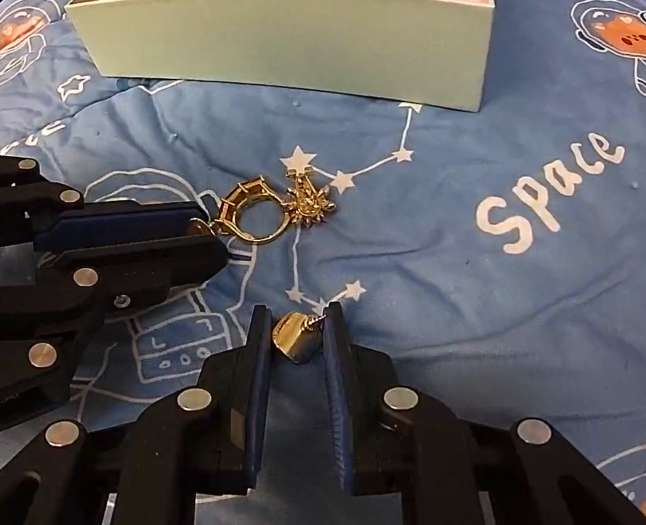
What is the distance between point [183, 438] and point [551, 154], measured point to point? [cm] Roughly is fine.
The distance is about 15 cm.
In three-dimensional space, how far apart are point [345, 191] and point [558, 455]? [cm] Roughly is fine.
Roughly 11 cm in a straight line.
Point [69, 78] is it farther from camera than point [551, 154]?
Yes
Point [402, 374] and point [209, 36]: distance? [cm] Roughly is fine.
Estimated: 15 cm.
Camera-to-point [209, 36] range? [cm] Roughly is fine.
Roughly 16 cm from the viewpoint.
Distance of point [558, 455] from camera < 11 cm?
Yes
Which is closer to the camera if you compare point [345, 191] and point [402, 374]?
Point [402, 374] is closest.
